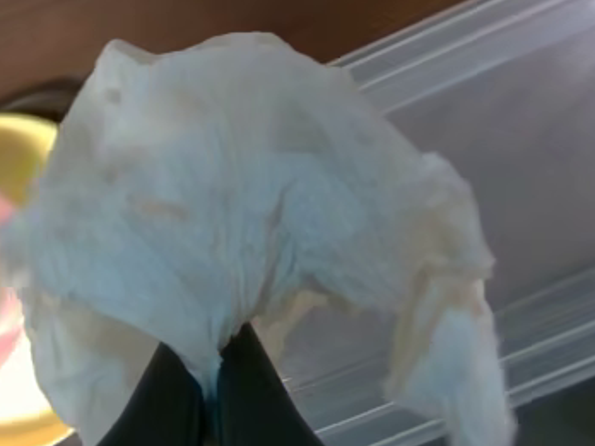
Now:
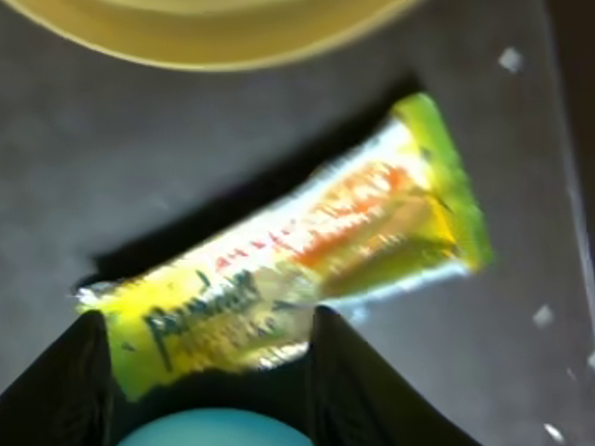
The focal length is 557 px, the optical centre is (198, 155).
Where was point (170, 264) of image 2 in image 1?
out of view
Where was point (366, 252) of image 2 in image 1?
out of view
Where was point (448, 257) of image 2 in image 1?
out of view
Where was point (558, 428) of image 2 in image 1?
out of view
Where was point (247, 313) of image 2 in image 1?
out of view
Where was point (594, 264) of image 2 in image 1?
out of view
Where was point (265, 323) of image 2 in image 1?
out of view
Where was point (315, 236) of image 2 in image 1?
out of view
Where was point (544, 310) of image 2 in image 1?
out of view
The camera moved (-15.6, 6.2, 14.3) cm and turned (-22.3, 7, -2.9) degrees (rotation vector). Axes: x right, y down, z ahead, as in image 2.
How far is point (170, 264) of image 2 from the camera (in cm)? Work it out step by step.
In image 1: out of view, so can't triangulate
Depth ≈ 19.1 cm
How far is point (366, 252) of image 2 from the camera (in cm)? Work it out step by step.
In image 1: out of view, so can't triangulate
Depth ≈ 18.2 cm
